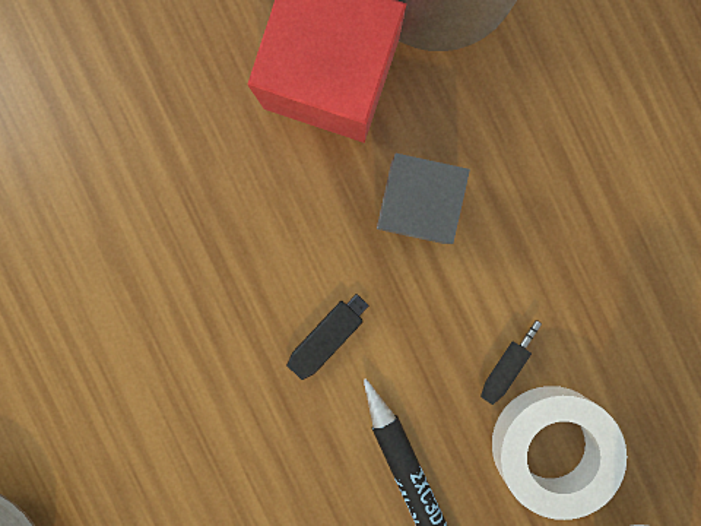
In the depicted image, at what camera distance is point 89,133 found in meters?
0.304

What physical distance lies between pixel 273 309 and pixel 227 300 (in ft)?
0.073

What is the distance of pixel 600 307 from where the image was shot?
0.304 m

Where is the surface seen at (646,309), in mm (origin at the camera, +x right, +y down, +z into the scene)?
(136, 21, 304)

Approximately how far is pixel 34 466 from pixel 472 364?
0.212 meters

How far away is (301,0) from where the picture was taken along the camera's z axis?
253 millimetres

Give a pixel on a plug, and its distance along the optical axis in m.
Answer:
(327, 338), 0.299 m

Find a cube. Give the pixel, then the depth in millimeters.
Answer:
(422, 199), 272 millimeters

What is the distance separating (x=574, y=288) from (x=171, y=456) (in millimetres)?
204

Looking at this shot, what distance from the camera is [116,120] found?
0.995 feet

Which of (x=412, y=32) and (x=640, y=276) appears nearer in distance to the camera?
(x=412, y=32)

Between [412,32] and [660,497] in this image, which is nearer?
[412,32]

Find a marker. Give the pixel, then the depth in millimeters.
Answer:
(403,462), 294 millimeters

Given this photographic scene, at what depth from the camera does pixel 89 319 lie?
0.306 metres

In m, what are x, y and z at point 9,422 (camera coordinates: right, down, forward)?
(-0.161, 0.075, 0.308)

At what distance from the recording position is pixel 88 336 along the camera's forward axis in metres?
0.306

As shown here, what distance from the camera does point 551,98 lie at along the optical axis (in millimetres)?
302

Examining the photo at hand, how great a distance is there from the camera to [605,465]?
0.287 metres

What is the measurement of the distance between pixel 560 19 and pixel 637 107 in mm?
53
